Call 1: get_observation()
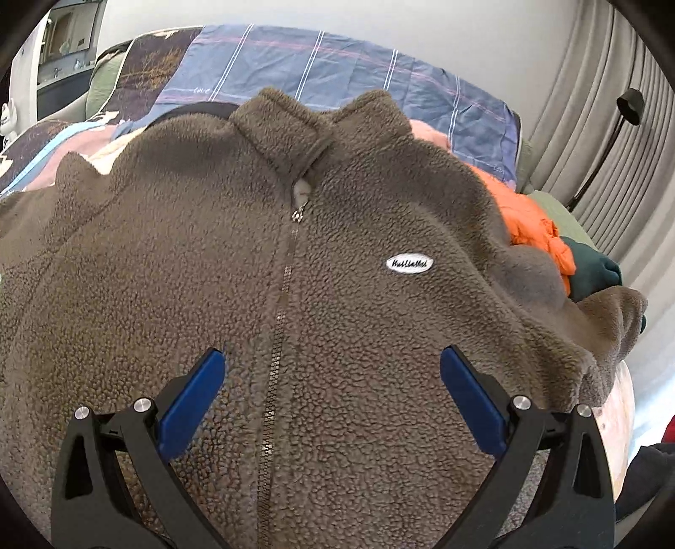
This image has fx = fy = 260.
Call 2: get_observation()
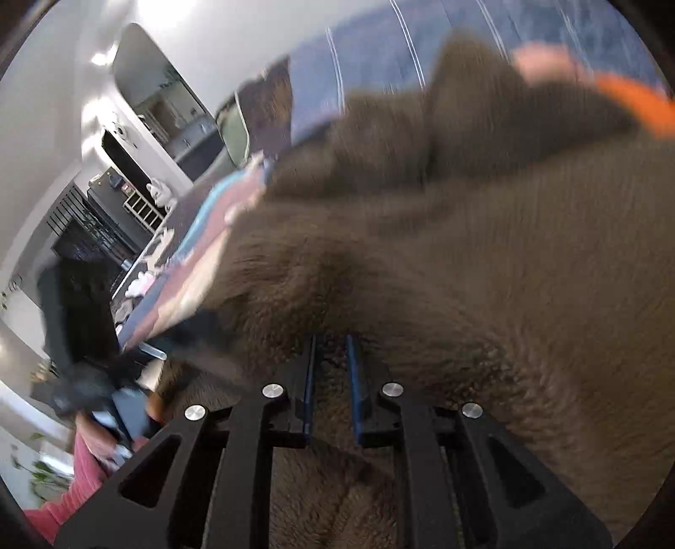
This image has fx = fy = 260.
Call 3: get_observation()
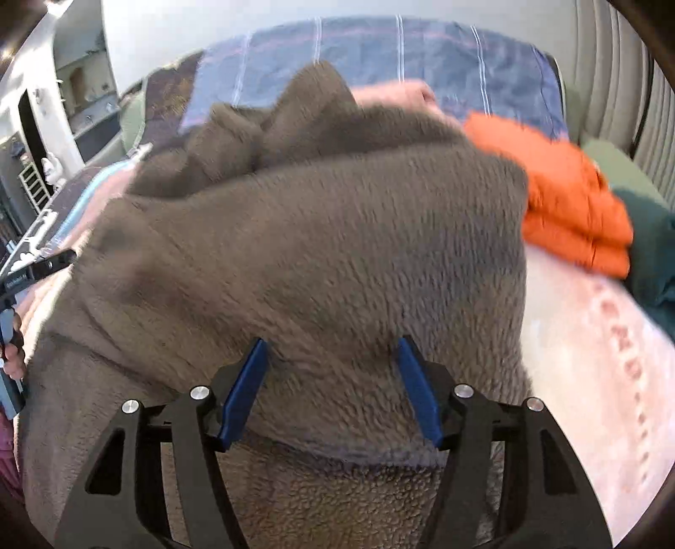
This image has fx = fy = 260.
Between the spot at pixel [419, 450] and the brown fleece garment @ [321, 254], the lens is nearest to the spot at pixel [419, 450].
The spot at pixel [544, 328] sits 15.2 cm from the camera.
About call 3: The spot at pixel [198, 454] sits 4.6 cm from the camera.
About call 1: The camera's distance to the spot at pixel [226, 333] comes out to 15.2 cm.
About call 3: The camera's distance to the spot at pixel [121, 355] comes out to 11.9 cm.
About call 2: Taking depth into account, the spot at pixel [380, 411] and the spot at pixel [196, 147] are 356.3 cm apart.
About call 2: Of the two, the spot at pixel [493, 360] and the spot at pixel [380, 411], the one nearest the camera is the spot at pixel [380, 411].
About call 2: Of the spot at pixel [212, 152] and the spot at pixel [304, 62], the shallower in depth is the spot at pixel [304, 62].
